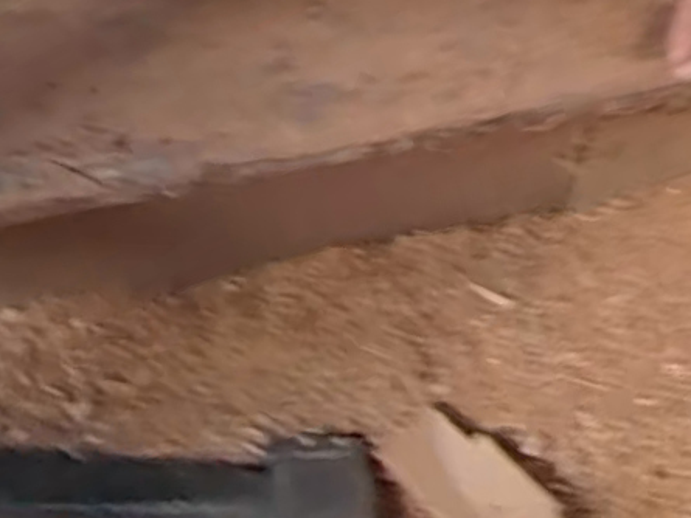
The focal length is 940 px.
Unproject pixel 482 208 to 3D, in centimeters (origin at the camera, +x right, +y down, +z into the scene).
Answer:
(8.0, -2.9, 54.8)

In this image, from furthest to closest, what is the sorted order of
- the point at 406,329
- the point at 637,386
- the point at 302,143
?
the point at 406,329, the point at 637,386, the point at 302,143

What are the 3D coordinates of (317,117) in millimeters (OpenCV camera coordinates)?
(-11, -57, 384)

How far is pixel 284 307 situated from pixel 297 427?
7.1cm

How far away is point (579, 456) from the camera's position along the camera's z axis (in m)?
0.500

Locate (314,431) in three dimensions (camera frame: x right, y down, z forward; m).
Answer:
(-0.018, 0.102, 0.552)

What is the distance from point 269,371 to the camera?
55.9cm

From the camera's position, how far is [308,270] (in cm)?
56.6

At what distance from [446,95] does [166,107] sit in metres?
0.112

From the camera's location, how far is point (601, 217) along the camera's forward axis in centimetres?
52.8

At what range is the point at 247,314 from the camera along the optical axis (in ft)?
1.860

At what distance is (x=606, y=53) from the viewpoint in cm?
38.0

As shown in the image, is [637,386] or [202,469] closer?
[637,386]

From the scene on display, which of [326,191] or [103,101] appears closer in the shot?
[103,101]

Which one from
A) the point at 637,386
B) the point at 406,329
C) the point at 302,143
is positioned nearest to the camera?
the point at 302,143

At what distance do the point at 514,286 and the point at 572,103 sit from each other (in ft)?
0.542

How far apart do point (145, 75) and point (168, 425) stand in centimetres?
24.5

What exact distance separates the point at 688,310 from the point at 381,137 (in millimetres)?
214

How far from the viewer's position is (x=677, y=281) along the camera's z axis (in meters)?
0.494

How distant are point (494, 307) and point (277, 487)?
16.0 centimetres

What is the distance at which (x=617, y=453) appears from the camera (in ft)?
1.607

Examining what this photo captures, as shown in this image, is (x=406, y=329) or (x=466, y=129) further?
(x=406, y=329)

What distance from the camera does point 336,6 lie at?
39.4 cm
